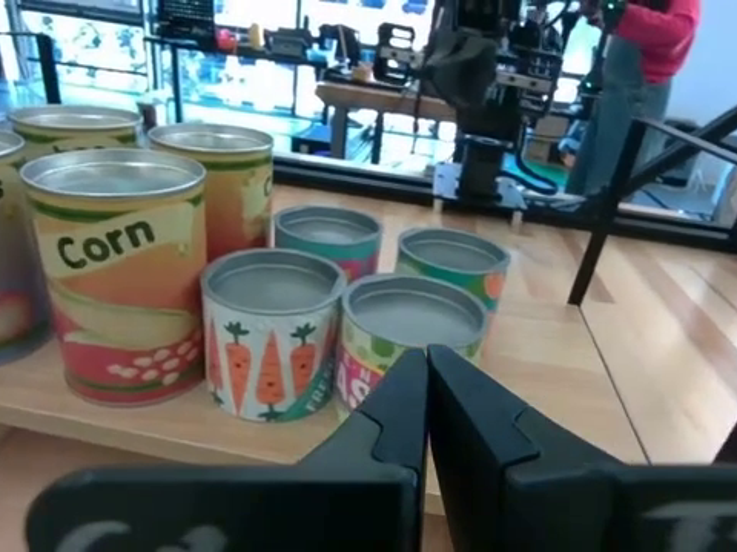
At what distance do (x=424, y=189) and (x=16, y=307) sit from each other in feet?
1.776

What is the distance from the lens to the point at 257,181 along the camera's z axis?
0.283 meters

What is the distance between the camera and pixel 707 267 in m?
0.601

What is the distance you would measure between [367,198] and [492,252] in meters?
0.413

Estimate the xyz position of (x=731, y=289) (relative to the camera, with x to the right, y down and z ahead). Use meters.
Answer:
(0.411, 0.015, 0.550)

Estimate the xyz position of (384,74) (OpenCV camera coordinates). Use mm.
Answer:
(17, -215, 531)

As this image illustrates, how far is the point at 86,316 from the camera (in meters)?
0.205

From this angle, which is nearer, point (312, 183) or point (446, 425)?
point (446, 425)

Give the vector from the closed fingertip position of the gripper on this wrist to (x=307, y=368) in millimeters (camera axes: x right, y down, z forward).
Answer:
(-39, 21, 113)

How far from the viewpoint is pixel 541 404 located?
0.267 metres

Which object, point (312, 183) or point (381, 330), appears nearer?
point (381, 330)

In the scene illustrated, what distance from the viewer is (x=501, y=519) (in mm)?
61

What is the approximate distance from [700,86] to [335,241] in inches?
149.90

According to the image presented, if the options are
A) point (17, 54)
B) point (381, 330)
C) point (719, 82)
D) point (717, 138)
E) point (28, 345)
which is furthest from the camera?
point (17, 54)

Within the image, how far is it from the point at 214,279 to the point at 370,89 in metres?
1.792

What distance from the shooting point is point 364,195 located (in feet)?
2.275

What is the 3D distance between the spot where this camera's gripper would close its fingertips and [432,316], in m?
0.128

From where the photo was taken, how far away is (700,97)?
3199mm

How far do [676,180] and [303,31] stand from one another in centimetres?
290.8

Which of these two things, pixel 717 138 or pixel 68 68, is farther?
pixel 68 68

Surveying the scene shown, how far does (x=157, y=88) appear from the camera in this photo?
3694mm

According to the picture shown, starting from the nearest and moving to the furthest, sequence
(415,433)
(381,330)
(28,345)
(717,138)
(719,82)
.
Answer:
1. (415,433)
2. (381,330)
3. (28,345)
4. (717,138)
5. (719,82)

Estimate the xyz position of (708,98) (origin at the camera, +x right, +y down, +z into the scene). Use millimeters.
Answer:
(2226, -1160, 3191)

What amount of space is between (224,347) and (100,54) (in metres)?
4.349

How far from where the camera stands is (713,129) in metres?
0.606

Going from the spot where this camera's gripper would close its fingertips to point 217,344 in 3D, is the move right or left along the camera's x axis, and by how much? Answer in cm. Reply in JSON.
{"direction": "left", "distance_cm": 7.8}

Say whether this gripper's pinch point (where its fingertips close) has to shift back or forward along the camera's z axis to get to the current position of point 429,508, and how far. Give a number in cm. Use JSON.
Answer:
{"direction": "forward", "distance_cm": 10.0}
